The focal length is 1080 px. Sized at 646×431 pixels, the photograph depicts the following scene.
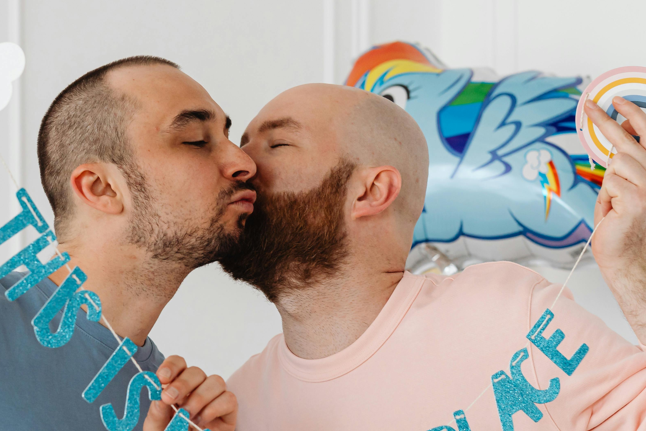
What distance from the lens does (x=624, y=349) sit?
4.29ft

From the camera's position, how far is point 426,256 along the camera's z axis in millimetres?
2461

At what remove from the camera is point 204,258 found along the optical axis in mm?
1353

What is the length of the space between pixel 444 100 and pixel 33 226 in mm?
1260

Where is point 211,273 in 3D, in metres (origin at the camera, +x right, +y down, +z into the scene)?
(-0.29, 0.15, 2.82)

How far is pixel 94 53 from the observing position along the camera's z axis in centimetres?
273

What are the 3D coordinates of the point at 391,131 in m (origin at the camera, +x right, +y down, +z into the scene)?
(0.09, -0.12, 1.54)

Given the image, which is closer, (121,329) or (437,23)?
(121,329)

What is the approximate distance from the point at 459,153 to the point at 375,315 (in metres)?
0.91

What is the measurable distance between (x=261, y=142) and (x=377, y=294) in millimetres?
262

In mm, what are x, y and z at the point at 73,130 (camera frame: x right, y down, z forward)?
(-325, -110, 1403)

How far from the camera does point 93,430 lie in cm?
126

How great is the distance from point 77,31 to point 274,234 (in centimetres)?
150

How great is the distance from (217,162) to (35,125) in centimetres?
140

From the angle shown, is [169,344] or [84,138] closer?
[84,138]

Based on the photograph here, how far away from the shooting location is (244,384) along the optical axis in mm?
1525

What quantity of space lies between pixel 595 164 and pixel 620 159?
85 cm

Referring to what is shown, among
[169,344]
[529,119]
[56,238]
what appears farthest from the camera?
[169,344]

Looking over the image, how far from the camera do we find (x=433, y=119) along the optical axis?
230 centimetres

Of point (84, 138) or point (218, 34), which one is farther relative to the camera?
point (218, 34)

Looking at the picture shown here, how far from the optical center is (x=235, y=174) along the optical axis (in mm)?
1382

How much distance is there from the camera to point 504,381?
1185mm

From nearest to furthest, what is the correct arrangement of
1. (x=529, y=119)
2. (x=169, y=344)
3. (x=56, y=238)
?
(x=56, y=238)
(x=529, y=119)
(x=169, y=344)
